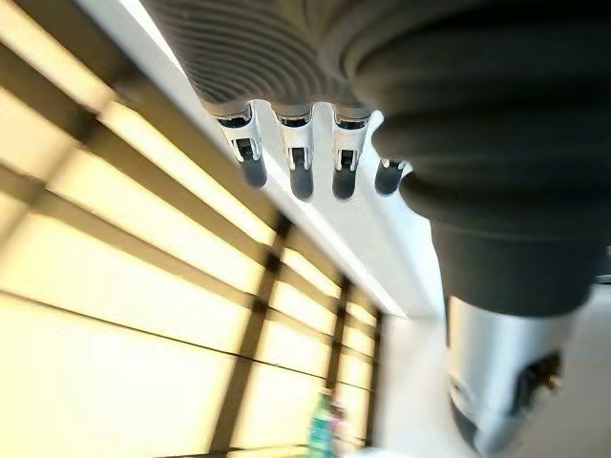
> Find the depth of the point at 353,144. (in cm) Just the number.
16.4
> In this image, which is closer: the point at 342,190 or the point at 430,73?
point at 430,73
> Estimate the camera's range to the point at 315,60. (in cm) Just the number.
7.4
> Any idea how far the point at 595,50 is from the point at 354,129 (cm)? Just the number.
11.5
> What is the depth separation between the point at 595,50 and the point at 491,239, the farther of the two (cm)? Just the number.
2.5
> What's the z-distance of the point at 354,129 from the camera (cm)? Just the number.
15.5
